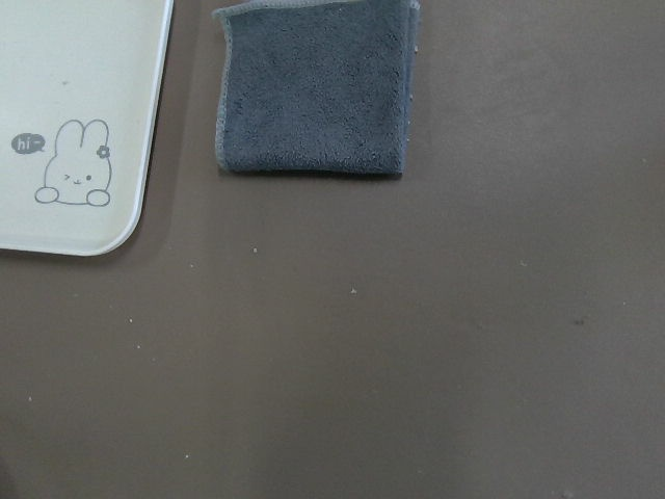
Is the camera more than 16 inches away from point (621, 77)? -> no
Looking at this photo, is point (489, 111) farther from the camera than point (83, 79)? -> no
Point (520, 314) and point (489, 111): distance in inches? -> 5.0 inches
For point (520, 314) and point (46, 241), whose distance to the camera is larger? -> point (46, 241)
